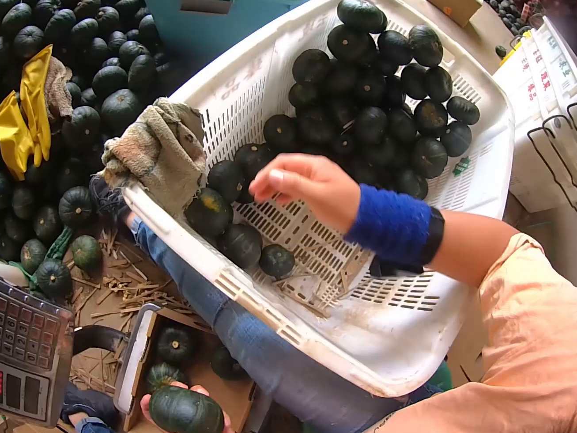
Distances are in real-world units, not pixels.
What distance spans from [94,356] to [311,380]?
558mm

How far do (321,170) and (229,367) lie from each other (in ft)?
1.256

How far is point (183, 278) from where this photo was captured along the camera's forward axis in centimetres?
39.9

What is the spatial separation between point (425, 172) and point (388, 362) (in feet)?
1.420

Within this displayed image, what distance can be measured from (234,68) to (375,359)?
46.9 centimetres

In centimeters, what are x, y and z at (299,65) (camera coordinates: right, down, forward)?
(2.6, -29.4, 47.3)

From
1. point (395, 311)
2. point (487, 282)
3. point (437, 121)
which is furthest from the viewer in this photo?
point (437, 121)

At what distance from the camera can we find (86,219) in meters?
0.511

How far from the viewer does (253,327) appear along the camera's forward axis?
0.309m

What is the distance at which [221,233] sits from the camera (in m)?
0.485

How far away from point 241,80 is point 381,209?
28.0 centimetres

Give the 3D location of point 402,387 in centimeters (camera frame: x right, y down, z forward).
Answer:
(14.0, 20.7, 26.1)

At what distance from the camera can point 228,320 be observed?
337 millimetres

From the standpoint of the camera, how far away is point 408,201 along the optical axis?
26.5 cm

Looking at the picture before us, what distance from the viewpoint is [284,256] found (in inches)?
22.73

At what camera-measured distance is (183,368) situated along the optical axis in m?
0.426

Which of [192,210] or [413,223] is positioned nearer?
[413,223]

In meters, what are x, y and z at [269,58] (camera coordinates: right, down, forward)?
(-0.028, -0.259, 0.392)

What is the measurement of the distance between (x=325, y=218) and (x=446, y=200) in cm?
41.2

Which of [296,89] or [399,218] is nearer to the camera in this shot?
[399,218]

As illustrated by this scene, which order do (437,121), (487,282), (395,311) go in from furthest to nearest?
(437,121)
(395,311)
(487,282)

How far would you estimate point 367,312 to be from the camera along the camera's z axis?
0.487m

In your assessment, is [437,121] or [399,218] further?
[437,121]
